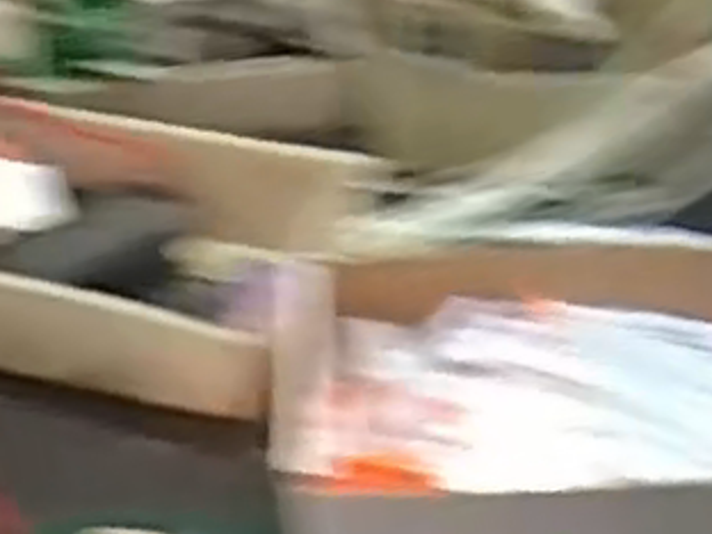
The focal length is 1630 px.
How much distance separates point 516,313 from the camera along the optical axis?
76.6 centimetres

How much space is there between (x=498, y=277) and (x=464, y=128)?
0.583 ft

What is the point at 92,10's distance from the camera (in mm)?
1069

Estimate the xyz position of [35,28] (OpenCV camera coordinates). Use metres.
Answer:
(-0.196, -0.147, 1.036)

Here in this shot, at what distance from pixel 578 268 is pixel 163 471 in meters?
0.233

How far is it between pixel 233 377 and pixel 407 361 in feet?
0.286

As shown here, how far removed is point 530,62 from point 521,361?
0.274 meters

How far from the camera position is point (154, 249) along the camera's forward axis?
88.1cm

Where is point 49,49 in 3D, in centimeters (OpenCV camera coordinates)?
(-19.0, -13.5, 104.6)

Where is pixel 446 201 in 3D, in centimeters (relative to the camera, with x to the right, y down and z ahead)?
(5.4, -3.9, 97.7)

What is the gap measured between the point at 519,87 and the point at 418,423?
32.9cm

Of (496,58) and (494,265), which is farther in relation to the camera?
(496,58)

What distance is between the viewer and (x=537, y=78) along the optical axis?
970mm

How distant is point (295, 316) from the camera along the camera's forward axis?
2.353ft

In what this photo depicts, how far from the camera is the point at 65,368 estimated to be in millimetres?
813

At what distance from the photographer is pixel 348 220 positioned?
89.2 cm

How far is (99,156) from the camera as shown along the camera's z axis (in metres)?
0.923

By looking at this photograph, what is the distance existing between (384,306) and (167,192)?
155 millimetres

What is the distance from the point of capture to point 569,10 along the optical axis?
989mm
